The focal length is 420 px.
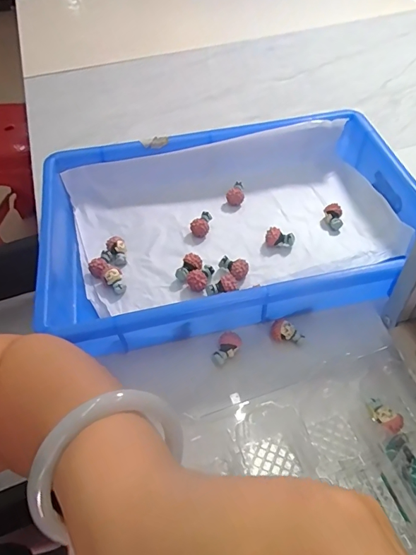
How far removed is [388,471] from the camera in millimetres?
289

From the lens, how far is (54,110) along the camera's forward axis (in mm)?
712

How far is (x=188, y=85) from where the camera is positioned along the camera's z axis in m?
0.689

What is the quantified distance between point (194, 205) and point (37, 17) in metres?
0.926

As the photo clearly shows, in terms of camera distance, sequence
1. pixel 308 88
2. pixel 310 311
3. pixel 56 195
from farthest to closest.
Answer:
pixel 308 88, pixel 56 195, pixel 310 311

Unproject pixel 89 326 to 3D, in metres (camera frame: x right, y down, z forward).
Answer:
(-0.089, 0.037, 0.319)

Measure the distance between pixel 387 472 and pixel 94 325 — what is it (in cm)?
23.9

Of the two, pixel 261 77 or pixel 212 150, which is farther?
pixel 261 77

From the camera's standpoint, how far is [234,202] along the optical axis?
483 mm

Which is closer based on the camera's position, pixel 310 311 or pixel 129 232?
pixel 310 311

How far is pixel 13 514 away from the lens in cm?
46.2

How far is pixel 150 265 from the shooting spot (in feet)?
1.409

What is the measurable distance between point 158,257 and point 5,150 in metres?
0.949

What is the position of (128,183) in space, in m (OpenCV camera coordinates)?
(-0.089, -0.106, 0.479)

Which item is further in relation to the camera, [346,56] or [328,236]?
[346,56]

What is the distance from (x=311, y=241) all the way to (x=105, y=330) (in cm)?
23.8

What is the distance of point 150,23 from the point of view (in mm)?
1208

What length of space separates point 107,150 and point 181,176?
0.084m

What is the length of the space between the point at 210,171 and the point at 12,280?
0.394 meters

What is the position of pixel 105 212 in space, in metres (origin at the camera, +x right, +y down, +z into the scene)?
(-0.117, -0.073, 0.486)

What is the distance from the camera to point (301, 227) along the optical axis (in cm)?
45.6

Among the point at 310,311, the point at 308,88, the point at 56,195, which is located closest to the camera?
the point at 310,311

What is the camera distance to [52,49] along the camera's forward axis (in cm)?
120.5
